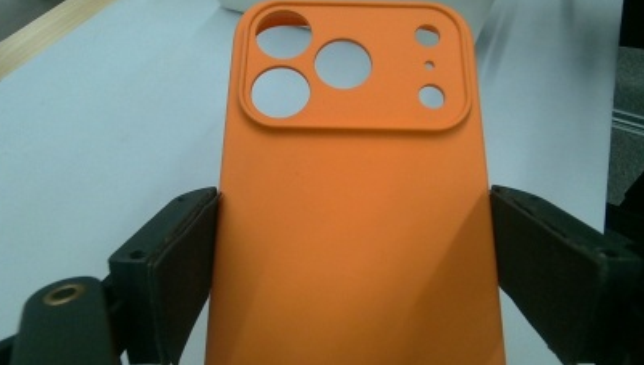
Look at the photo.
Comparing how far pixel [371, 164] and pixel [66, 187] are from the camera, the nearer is pixel [371, 164].
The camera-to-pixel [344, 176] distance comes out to 0.09 m.
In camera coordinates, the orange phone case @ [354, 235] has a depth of 0.08 m.
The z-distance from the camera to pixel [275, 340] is 0.08 m.
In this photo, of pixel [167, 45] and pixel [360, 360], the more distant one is pixel [167, 45].
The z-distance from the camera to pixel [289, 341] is 0.08 m.
